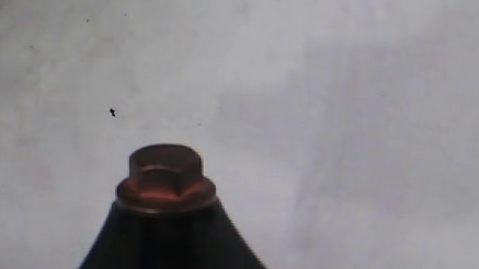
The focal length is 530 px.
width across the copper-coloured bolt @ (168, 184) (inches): 0.7
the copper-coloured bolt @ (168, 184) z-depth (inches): 4.0
